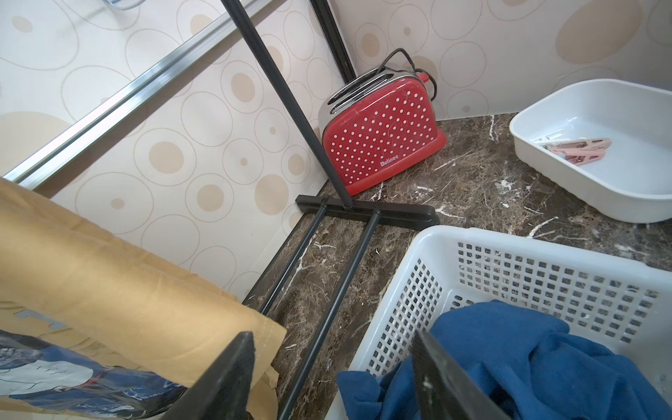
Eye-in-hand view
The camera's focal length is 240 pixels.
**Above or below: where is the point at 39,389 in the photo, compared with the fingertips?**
below

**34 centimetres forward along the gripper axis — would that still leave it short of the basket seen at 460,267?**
nope

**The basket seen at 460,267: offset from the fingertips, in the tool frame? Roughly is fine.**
right 18 centimetres / down 13 centimetres / forward 20 centimetres

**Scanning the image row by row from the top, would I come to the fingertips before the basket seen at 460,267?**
nope

